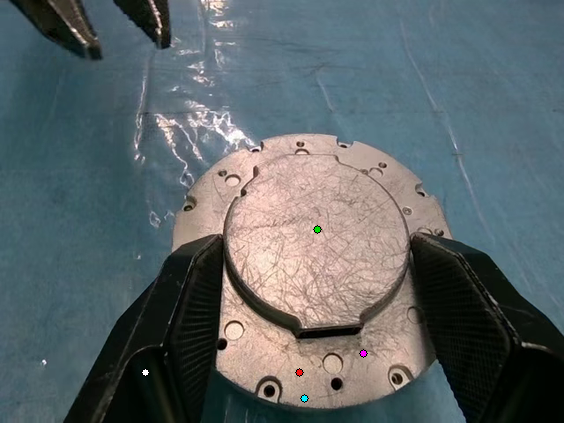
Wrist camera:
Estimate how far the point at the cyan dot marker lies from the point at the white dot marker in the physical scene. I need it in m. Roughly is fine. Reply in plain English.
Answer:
The Euclidean distance from the point at the white dot marker to the point at the cyan dot marker measures 0.04 m.
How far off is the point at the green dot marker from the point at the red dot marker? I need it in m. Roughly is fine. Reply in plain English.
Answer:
The estimated distance from the point at the green dot marker to the point at the red dot marker is 0.04 m.
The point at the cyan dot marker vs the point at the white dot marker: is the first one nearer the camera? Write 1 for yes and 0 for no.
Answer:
0
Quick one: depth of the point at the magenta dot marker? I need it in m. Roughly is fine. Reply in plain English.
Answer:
Measured from the camera, the point at the magenta dot marker is 0.09 m away.
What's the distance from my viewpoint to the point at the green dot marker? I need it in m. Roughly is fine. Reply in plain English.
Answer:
The point at the green dot marker appears at a camera distance of 0.10 m.
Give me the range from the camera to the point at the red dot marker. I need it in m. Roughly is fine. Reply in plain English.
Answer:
The photo places the point at the red dot marker at a depth of 0.08 m.
